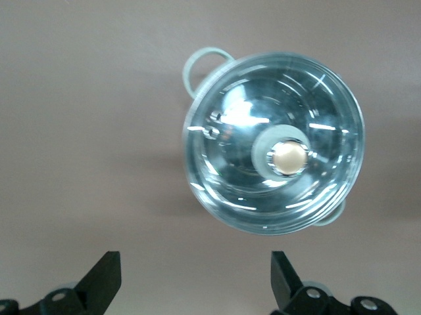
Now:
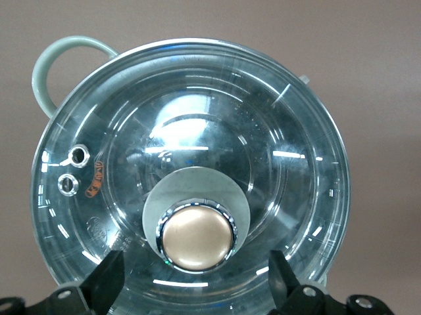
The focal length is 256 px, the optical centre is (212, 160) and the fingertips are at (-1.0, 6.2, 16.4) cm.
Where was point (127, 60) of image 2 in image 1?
[241, 64]
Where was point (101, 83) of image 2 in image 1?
[226, 76]
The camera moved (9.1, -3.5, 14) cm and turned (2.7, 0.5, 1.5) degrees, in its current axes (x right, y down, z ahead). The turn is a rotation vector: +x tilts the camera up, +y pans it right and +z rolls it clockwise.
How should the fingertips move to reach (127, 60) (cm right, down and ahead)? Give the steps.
Same point in image 1: (241, 64)
Lens distortion: small
With the camera's turn undone = (241, 64) rotated by (-2.7, -0.5, -1.5) degrees = (236, 77)
Disparity in x = 236 − 127 = 109 px
Pixels from centre = 236 − 212 = 24 px
Depth = (focal length × move right − pixels from centre × move ahead) / disparity = (256 × 9.1 − 24 × 14) / 109 = (2329.6 − 336) / 109 = 1993.6 / 109 = 18.3 cm
Right of the camera = (x − centre x) × depth / focal length = (127 − 212) × 18.3 / 256 = -6.1 cm
Down from the camera = (y − centre y) × depth / focal length = (60 − 160) × 18.3 / 256 = -7.1 cm
Offset = (right, down, depth) − fingertips = (-6.1, -7.1, 18.3) − (-1.0, 6.2, 16.4) = (-5.1, -13.3, 1.9) cm
Between the fingers? no
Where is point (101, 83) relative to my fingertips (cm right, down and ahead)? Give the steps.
Same point in image 1: (226, 76)
Lens distortion: small
With the camera's turn undone = (226, 76) rotated by (-2.7, -0.5, -1.5) degrees = (222, 89)
Disparity in x = 222 − 101 = 121 px
Pixels from centre = 222 − 212 = 10 px
Depth = (focal length × move right − pixels from centre × move ahead) / disparity = (256 × 9.1 − 10 × 14) / 121 = (2329.6 − 140) / 121 = 2189.6 / 121 = 18.1 cm
Right of the camera = (x − centre x) × depth / focal length = (101 − 212) × 18.1 / 256 = -7.8 cm
Down from the camera = (y − centre y) × depth / focal length = (83 − 160) × 18.1 / 256 = -5.4 cm
Offset = (right, down, depth) − fingertips = (-7.8, -5.4, 18.1) − (-1.0, 6.2, 16.4) = (-6.8, -11.6, 1.7) cm
Between the fingers? no
